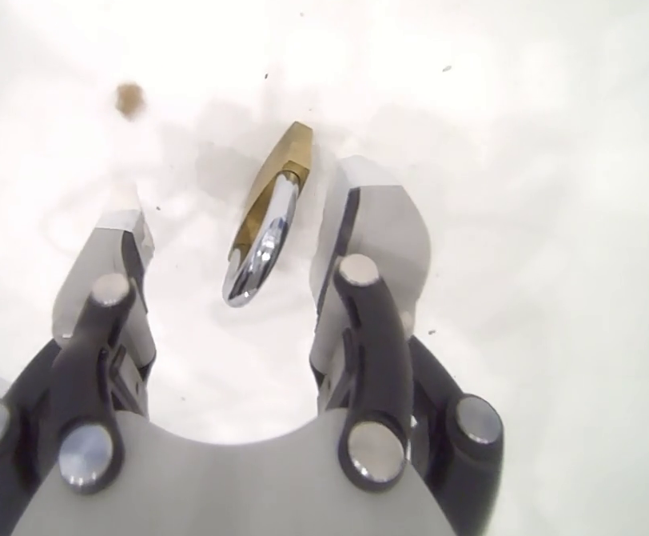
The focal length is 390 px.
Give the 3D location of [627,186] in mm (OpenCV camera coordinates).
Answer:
(106, -29, 149)

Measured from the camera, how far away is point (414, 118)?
132 mm

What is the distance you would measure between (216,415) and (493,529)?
0.222 m

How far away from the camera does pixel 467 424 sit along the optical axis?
78 millimetres

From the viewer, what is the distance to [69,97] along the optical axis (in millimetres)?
122

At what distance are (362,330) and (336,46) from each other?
0.294 feet

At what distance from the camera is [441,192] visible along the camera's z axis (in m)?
0.150

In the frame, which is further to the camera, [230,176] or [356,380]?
[230,176]

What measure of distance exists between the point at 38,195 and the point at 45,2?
8.5 centimetres

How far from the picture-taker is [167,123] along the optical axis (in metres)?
0.130

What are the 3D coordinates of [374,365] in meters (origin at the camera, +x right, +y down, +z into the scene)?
(0.008, 0.016, 0.073)

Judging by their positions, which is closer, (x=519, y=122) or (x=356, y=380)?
(x=356, y=380)

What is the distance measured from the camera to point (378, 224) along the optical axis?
0.290 feet

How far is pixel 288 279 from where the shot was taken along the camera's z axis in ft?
0.588

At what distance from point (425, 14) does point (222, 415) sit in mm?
241

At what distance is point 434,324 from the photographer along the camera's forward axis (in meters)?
0.195

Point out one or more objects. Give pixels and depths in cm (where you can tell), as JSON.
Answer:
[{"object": "lock", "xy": [267, 212]}, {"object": "small brown crumb", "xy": [130, 99], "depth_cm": 12.3}]

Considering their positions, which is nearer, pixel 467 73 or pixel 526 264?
pixel 467 73
